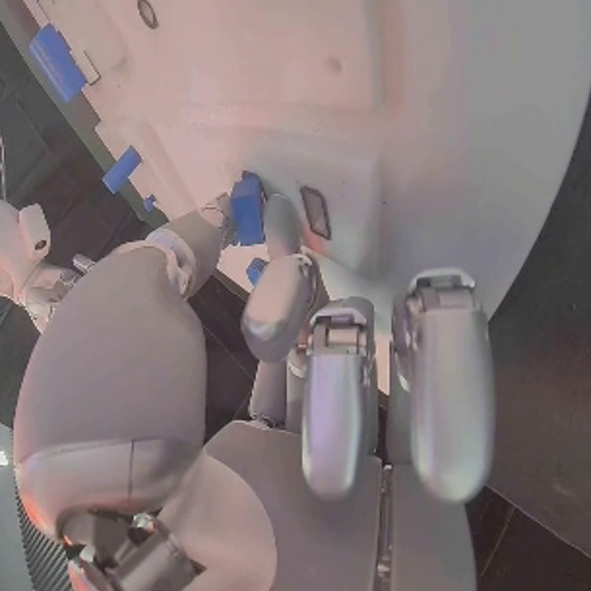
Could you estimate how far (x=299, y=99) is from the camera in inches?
2.99

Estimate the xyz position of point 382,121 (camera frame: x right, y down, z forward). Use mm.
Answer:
(28, -41, 72)

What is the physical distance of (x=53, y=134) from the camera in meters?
0.576

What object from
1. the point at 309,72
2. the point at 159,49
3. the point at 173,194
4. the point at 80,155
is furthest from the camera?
the point at 80,155

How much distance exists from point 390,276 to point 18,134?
1.087m

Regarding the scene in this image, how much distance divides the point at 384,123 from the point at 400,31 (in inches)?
0.94

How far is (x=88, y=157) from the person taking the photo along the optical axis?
69.9 cm

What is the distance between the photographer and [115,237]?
874mm

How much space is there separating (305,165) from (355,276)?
64 mm

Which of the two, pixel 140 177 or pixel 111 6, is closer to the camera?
pixel 111 6

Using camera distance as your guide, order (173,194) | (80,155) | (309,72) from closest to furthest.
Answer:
(309,72) → (173,194) → (80,155)

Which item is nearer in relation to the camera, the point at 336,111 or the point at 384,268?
the point at 336,111

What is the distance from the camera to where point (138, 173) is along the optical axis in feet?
0.760

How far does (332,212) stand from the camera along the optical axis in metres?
0.106

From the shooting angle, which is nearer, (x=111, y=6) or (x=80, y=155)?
(x=111, y=6)

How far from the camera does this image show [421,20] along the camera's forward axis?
0.045 metres

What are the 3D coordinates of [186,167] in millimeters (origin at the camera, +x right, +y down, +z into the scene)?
(-81, -79, 180)

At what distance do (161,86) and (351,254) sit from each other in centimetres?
13.0

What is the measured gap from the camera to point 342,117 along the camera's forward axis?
8.0 cm

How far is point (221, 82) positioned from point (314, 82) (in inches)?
1.69

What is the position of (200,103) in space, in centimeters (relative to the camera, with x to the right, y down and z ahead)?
(-4.2, -7.2, 10.4)

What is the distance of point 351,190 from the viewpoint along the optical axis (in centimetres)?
9.2

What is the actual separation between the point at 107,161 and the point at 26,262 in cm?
27.0
